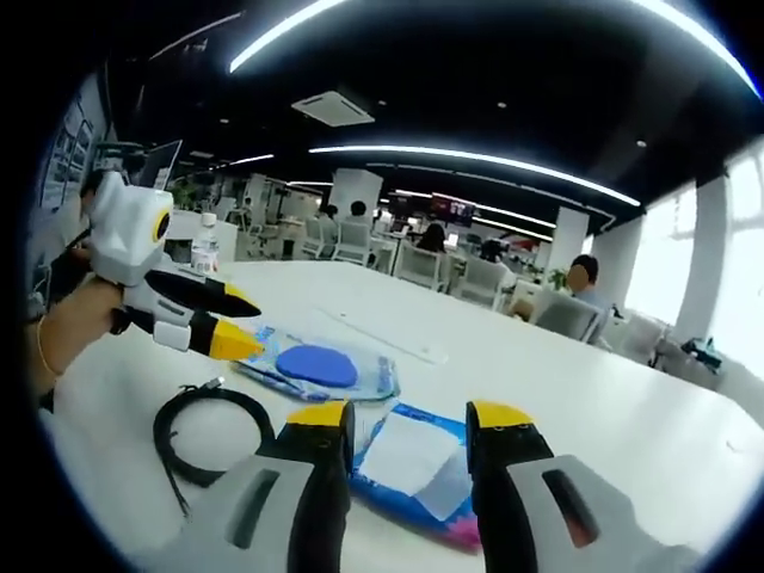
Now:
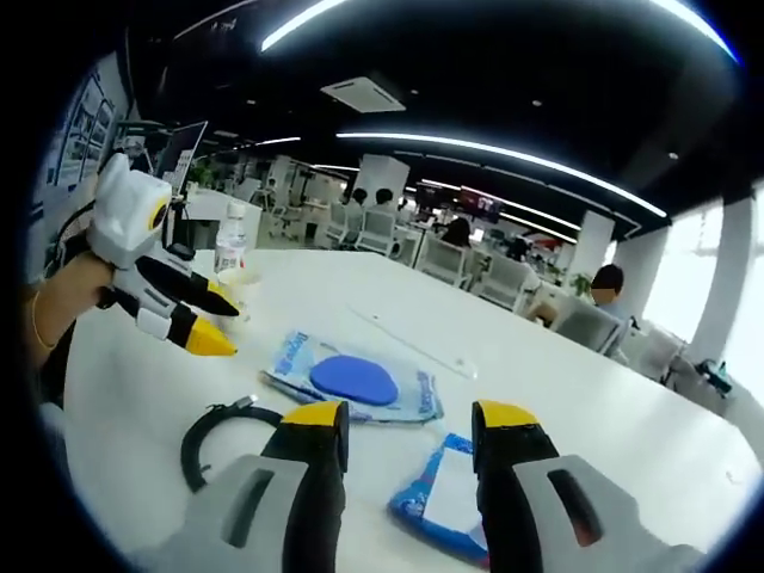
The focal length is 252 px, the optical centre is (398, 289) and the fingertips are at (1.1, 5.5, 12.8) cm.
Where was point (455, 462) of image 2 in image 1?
[401, 426]
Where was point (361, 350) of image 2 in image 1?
[324, 340]
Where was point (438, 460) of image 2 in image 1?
[382, 423]
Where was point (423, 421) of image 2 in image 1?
[381, 400]
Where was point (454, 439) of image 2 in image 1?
[403, 408]
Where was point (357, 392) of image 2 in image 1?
[320, 375]
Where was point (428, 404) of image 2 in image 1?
[386, 384]
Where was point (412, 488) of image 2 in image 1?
[360, 455]
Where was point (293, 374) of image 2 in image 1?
[259, 361]
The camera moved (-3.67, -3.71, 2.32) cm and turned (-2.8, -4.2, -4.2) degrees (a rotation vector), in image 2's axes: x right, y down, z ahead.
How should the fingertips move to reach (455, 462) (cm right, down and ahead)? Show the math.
Match in image 1: (401, 426)
Lens distortion: too large to triangulate
Estimated depth ≈ 16.6 cm
Right of the camera ≈ 4.6 cm
Down from the camera ≈ 14.1 cm
From the fingertips = (right, down, depth) - fingertips = (4.6, 14.1, 16.6) - (1.1, 5.5, 12.8) = (3.5, 8.6, 3.8) cm
Would the fingertips close on that exact spot? no
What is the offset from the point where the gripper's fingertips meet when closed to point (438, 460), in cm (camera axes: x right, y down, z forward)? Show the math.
Match in image 1: (382, 423)
Lens distortion: too large to triangulate
Estimated depth ≈ 16.8 cm
Right of the camera ≈ 3.2 cm
Down from the camera ≈ 13.8 cm
From the fingertips = (right, down, depth) - fingertips = (3.2, 13.8, 16.8) - (1.1, 5.5, 12.8) = (2.1, 8.3, 4.0) cm
Would the fingertips close on that exact spot? no
